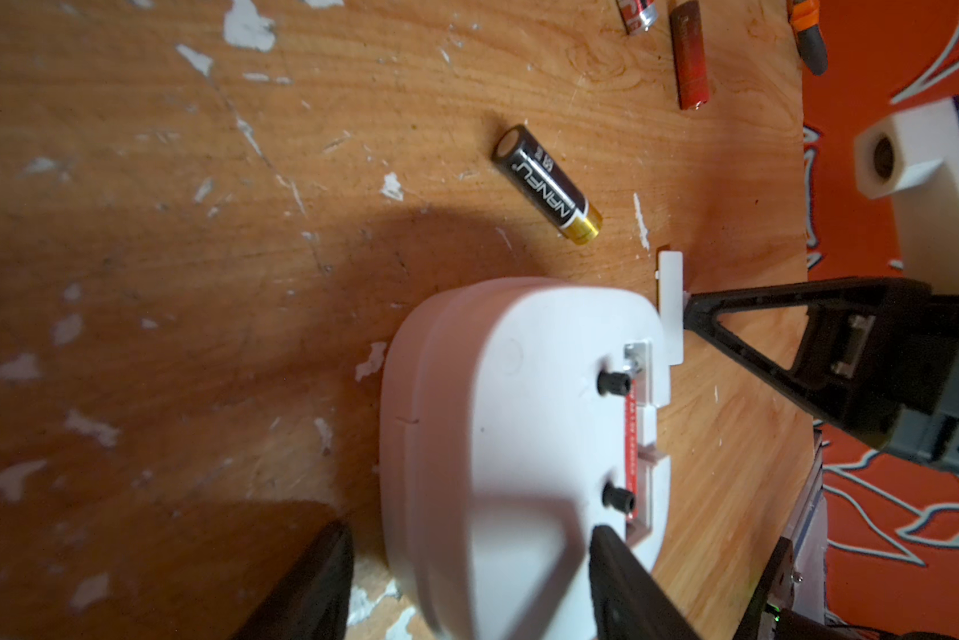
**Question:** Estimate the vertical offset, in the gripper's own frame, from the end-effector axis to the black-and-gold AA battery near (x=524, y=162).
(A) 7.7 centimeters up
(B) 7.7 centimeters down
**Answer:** (A)

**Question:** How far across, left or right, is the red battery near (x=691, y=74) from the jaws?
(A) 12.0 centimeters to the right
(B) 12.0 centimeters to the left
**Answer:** (A)

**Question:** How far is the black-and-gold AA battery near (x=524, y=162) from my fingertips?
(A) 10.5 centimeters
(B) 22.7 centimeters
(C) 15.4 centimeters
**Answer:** (A)

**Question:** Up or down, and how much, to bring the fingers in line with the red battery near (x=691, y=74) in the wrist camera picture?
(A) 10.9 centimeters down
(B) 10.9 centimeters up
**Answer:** (B)

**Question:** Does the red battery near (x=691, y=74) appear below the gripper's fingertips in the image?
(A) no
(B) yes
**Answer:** (A)

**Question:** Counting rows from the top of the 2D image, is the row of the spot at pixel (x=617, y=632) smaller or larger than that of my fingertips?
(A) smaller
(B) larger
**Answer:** (B)

